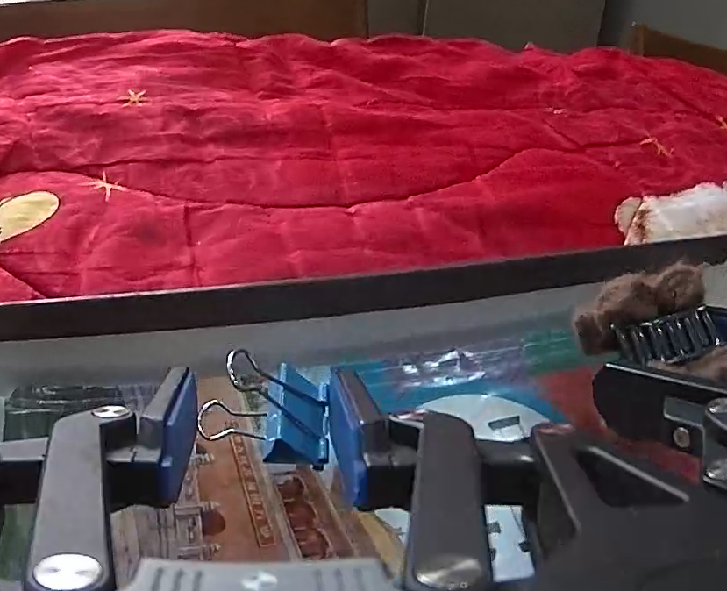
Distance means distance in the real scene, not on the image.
The point at (565, 152) and the point at (94, 327) sit about 31.0 centimetres from each other.
The distance separating the point at (67, 68) and the point at (60, 160) is roughly 11.6 centimetres.
The nearer to the camera, of the point at (565, 152) and the point at (60, 160), is the point at (60, 160).
In this image, the depth of the point at (94, 327) is roughly 18.8 centimetres.
Along the camera's viewing axis, the point at (464, 527) is 7.4 centimetres out.
